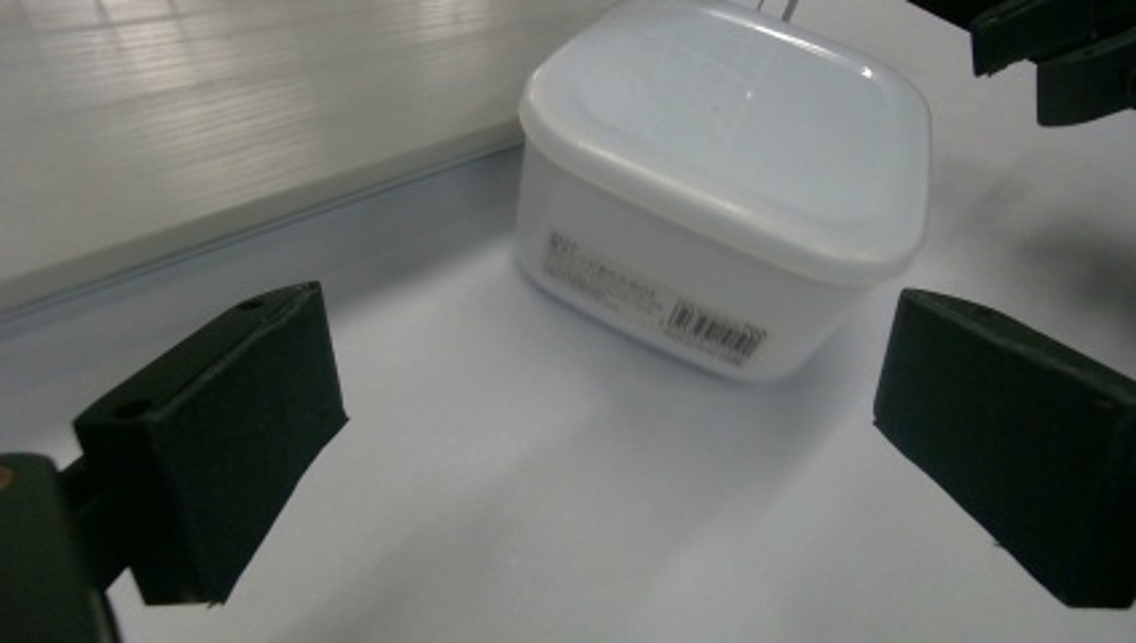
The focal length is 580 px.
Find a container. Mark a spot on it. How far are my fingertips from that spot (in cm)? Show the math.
Where the fingertips would meet: pixel (620, 332), depth ≈ 11.2 cm
Container: pixel (727, 140), depth ≈ 15.8 cm
Forward = object depth − fingertip depth = 15.8 − 11.2 = 4.6 cm
Right of the fingertips ≈ 3.3 cm
Down from the fingertips ≈ -5.1 cm
Total distance = √(forward² + right² + down²) = √(4.6² + 3.3² + (-5.1)²) = 7.6 cm
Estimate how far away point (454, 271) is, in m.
0.194
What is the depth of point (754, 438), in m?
0.175
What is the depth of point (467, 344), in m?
0.177
